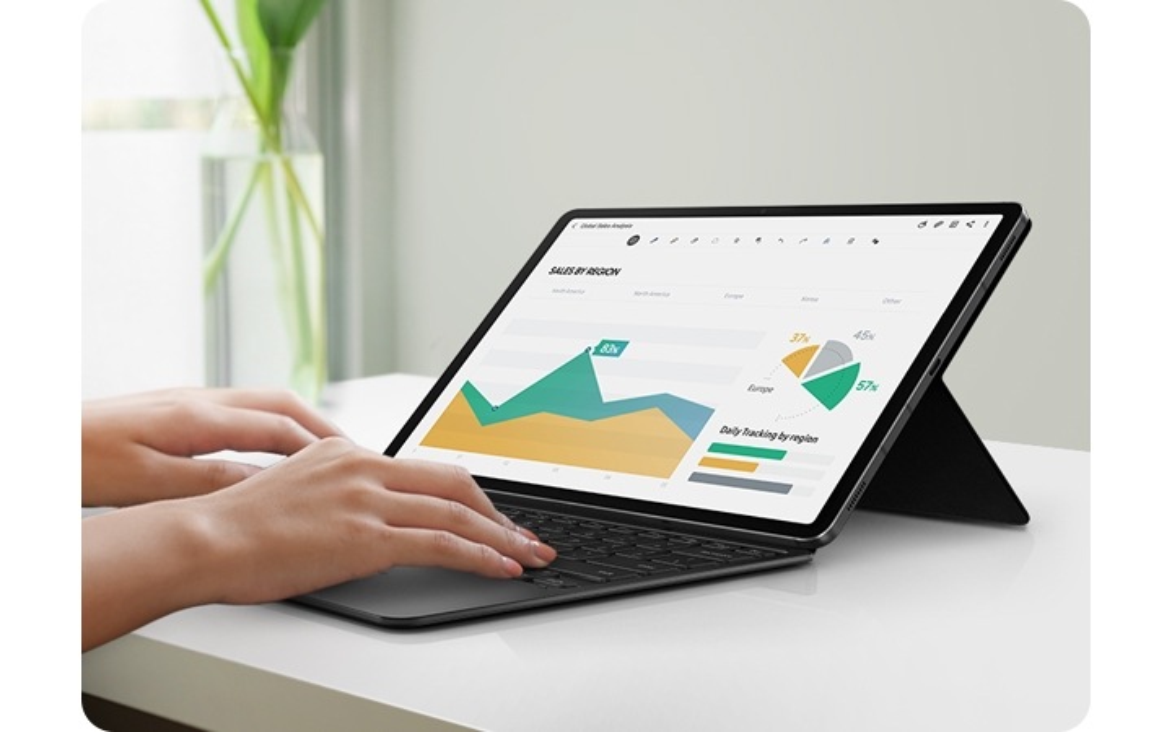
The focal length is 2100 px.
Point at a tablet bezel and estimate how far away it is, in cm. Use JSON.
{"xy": [883, 422], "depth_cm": 97.6}
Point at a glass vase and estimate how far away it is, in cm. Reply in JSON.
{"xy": [262, 248], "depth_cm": 163.1}
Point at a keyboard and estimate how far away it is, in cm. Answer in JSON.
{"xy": [620, 550], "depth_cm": 95.3}
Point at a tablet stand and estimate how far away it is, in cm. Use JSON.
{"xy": [943, 469], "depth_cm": 104.9}
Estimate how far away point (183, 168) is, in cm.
222.2
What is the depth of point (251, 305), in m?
1.638
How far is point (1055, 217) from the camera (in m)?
1.581
